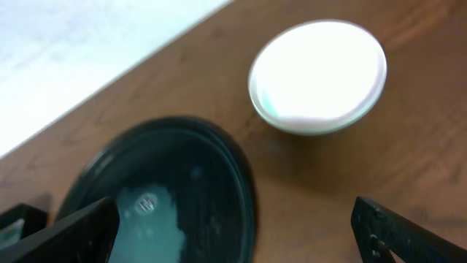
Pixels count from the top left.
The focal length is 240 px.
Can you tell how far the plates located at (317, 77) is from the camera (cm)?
35.0 cm
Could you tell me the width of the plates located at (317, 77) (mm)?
185 mm
